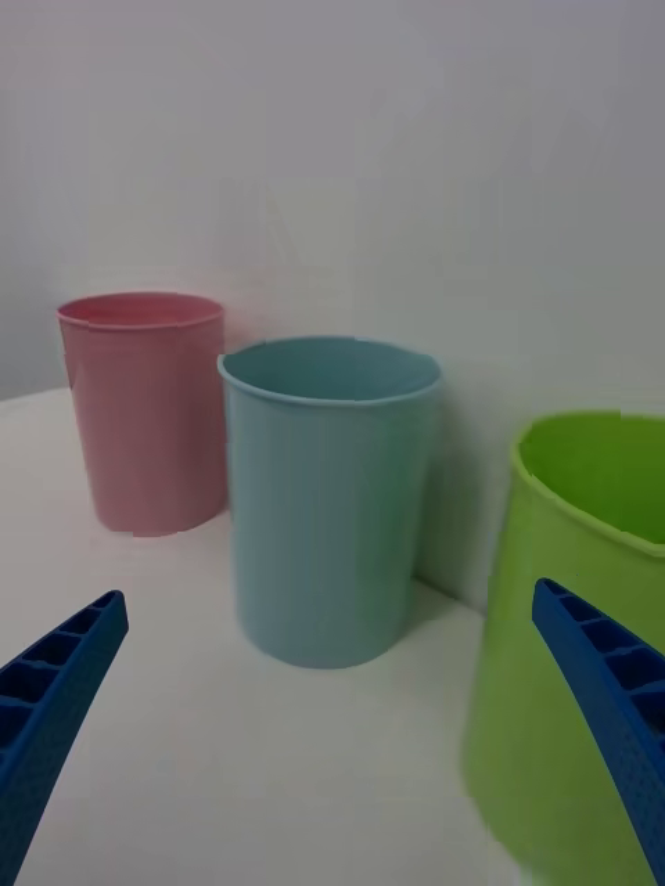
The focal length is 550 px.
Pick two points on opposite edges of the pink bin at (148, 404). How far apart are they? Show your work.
Physical size ≈ 27.1 cm
Edges: (140, 292), (144, 534)
Size in the image = √((144 − 140)² + (534 − 292)²) = 242 px
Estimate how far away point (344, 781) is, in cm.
34.0
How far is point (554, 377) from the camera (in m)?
0.384
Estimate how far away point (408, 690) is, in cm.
40.7
